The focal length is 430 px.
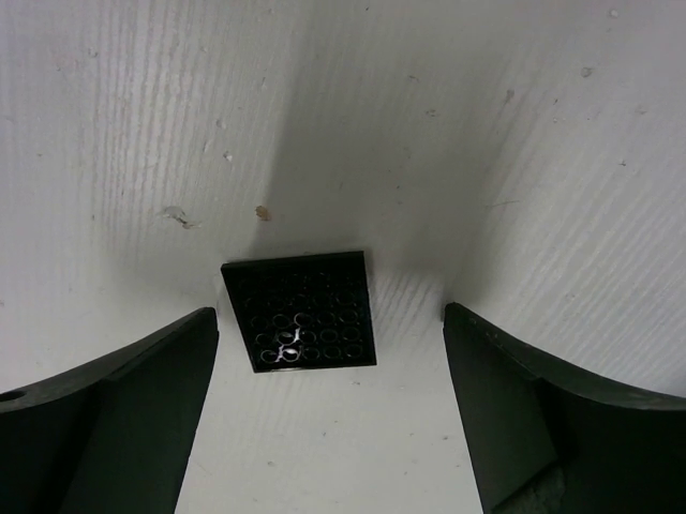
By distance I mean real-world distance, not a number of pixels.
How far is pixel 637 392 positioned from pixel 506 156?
72 mm

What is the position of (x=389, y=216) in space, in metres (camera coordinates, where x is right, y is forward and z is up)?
(0.014, 0.133, 0.014)

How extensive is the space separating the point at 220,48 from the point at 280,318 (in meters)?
0.09

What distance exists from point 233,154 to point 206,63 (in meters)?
0.03

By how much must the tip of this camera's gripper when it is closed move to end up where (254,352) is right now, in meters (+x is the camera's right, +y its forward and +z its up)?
(-0.029, 0.012, -0.016)

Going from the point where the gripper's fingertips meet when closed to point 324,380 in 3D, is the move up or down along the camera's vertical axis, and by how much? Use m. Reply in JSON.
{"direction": "down", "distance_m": 0.029}

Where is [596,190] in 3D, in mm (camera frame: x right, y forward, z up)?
(75, 125, 21)

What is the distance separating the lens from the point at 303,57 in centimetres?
11.1

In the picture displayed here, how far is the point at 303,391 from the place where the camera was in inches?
6.87

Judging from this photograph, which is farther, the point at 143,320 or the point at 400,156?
the point at 143,320

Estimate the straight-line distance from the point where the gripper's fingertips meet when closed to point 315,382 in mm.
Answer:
38

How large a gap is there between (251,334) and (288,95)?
0.09 m

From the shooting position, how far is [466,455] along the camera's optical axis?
190mm

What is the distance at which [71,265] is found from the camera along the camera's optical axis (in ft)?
0.49

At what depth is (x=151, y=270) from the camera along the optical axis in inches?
5.82

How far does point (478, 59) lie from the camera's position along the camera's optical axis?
0.359 feet

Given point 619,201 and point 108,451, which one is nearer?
point 108,451

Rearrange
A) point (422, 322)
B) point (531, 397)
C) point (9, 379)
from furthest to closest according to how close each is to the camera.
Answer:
point (9, 379)
point (422, 322)
point (531, 397)

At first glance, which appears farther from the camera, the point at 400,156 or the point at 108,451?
the point at 400,156

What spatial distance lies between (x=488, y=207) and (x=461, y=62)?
0.04 meters

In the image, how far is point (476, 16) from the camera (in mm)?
105

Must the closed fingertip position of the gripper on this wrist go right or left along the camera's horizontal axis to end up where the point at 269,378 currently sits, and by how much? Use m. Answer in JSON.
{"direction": "left", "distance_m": 0.025}

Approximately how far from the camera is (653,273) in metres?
0.14

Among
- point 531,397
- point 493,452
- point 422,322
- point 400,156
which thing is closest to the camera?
point 531,397

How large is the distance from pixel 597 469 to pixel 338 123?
98 mm

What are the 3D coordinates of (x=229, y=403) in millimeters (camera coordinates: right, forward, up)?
(-49, 180, -61)

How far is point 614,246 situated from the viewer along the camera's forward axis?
5.29 inches
